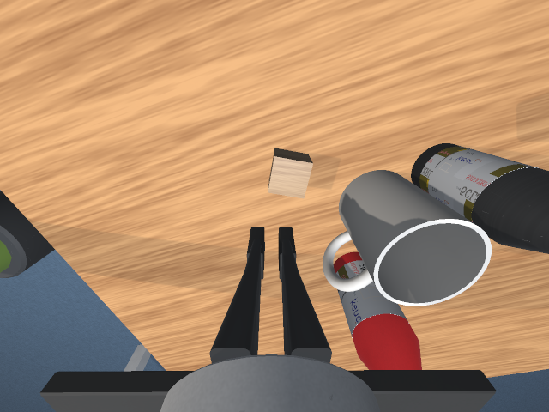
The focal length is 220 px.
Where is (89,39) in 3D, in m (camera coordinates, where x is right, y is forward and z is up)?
(-0.143, 0.173, 0.128)

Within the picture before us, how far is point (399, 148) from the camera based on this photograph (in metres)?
0.208

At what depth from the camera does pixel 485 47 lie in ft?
0.568

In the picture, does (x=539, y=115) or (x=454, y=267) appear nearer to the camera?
(x=454, y=267)

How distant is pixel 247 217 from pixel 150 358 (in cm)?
216.5

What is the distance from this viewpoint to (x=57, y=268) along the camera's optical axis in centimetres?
137.0

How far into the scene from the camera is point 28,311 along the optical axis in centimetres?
154.5

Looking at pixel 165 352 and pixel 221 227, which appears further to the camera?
pixel 165 352

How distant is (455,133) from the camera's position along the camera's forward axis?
201mm

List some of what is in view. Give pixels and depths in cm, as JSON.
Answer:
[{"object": "block", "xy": [290, 173], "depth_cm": 18.6}, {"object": "bottle", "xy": [377, 323], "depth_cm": 18.2}, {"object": "mug", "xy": [419, 255], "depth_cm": 19.6}]

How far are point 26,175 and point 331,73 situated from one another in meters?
0.306

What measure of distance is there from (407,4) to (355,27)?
0.124 feet

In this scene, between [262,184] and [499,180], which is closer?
[499,180]

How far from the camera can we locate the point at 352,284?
17.4 cm

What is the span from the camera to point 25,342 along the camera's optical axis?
1704 millimetres

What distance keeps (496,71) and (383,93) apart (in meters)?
0.088

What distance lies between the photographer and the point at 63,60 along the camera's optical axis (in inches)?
7.07

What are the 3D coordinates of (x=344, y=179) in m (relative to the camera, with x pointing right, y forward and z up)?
(0.069, 0.222, 0.026)
